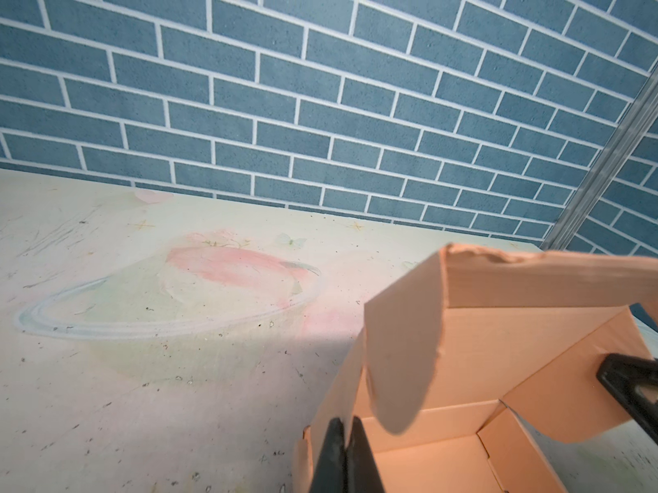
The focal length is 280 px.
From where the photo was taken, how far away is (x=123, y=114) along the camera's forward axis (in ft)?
1.374

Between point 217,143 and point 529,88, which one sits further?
point 529,88

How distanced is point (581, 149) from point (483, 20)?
37.3 cm

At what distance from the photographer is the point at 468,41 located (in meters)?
0.460

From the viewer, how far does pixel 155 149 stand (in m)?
0.446

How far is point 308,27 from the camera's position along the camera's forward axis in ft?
1.346

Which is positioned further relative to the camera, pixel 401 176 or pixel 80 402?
pixel 401 176

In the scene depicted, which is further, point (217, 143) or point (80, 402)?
point (217, 143)

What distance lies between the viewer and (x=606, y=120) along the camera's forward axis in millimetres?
573

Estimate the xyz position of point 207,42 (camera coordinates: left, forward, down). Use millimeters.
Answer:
(161, 397, -254)

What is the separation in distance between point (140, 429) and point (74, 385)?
0.195ft

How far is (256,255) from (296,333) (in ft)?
0.428

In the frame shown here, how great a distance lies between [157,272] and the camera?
301 mm

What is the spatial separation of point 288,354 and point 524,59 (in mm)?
603

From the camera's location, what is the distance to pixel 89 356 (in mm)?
215

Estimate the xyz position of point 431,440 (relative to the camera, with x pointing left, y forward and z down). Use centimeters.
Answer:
(-7.6, 19.1, 13.4)

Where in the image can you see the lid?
(557, 284)

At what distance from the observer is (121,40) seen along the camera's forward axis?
0.382m
